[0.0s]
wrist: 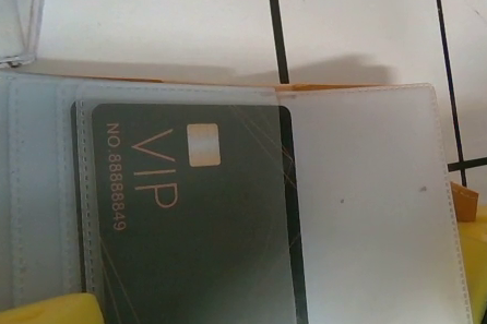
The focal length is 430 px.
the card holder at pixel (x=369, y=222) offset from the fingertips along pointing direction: 1.6 in
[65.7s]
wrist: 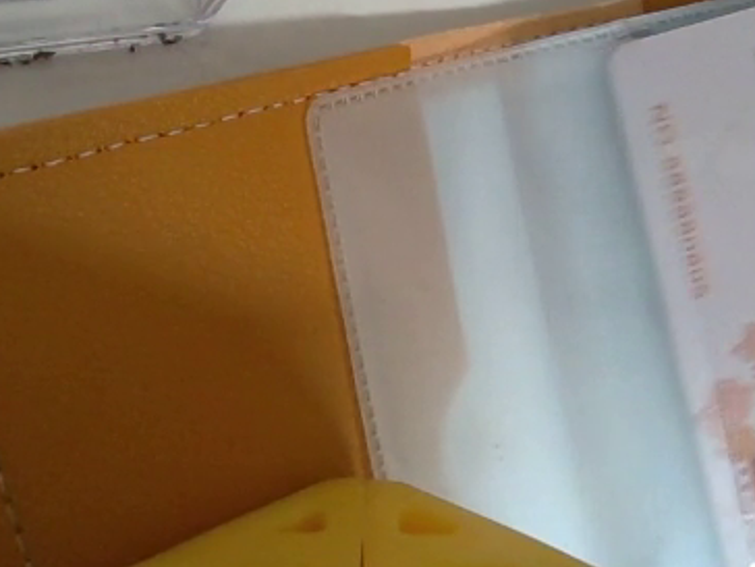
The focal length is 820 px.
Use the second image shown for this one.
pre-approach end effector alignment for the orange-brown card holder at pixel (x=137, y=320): 0.9 in to the left, then 1.2 in up
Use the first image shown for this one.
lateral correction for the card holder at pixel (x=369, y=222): 0.7 in to the right
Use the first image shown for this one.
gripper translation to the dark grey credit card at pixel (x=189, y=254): 1.2 in to the left, then 0.2 in up, then 0.6 in forward
